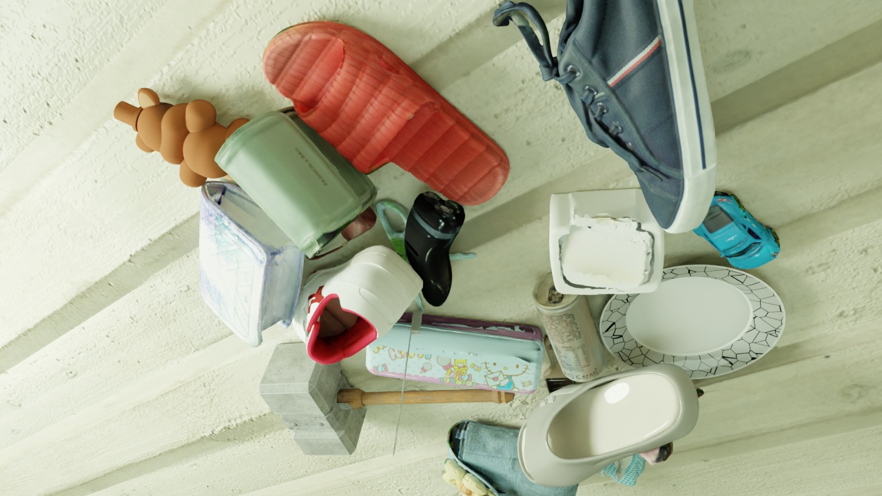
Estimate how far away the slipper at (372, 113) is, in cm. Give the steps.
Edges: (283, 29), (482, 203)
True size across the line of sight ≈ 23.6 cm
Apparent size = sqrt((482 - 283)^2 + (203 - 29)^2) = 264 px
Focal length ≈ 630 px
Depth = focal length * true size / apparent size = 630 * 23.6 / 264 = 56.3 cm
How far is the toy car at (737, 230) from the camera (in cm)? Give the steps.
Edges: (712, 199), (776, 257)
True size across the line of sight ≈ 8.2 cm
Apparent size = sqrt((776 - 712)^2 + (257 - 199)^2) = 86 px
Depth = focal length * true size / apparent size = 630 * 8.2 / 86 = 60.1 cm
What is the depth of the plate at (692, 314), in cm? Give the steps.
Edges: (599, 321), (785, 321)
True size across the line of sight ≈ 20.6 cm
Apparent size = 785 - 599 = 186 px
Depth = focal length * true size / apparent size = 630 * 20.6 / 186 = 69.8 cm
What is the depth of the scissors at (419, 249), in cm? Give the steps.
Edges: (383, 199), (439, 306)
True size across the line of sight ≈ 13.6 cm
Apparent size = sqrt((439 - 383)^2 + (306 - 199)^2) = 121 px
Depth = focal length * true size / apparent size = 630 * 13.6 / 121 = 70.8 cm
